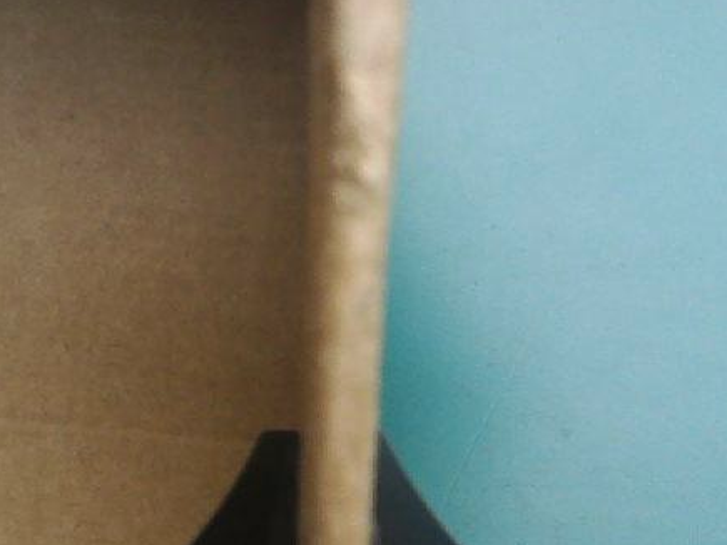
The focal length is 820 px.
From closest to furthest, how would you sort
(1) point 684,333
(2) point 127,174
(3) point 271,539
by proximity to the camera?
(3) point 271,539, (2) point 127,174, (1) point 684,333

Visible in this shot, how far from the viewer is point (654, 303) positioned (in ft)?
0.778

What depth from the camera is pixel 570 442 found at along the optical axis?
23.7 cm

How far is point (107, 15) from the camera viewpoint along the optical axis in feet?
0.594

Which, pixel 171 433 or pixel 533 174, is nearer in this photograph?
pixel 171 433

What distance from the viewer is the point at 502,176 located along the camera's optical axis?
23.8 centimetres

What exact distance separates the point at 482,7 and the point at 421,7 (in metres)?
0.017

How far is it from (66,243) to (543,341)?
0.132 metres

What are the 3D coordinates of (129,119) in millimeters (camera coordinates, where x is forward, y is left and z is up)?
(183, 53, 34)

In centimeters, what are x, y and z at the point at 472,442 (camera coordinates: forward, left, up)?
(23.8, -3.1, -4.8)

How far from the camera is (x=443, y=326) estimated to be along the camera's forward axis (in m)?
0.238

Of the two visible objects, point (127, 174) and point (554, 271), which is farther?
point (554, 271)

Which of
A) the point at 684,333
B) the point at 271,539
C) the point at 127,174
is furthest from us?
the point at 684,333

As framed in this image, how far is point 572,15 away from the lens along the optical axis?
0.780 ft

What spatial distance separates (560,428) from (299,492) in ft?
0.509

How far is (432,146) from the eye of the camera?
0.239 metres

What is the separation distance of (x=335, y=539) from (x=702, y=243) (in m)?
0.190

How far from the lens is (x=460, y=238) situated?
0.238 metres

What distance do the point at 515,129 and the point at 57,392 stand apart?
142 mm

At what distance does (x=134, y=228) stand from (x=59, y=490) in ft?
0.217

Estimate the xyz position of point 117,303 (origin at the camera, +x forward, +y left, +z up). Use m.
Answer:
(0.188, 0.057, -0.007)

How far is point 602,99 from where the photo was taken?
238 millimetres
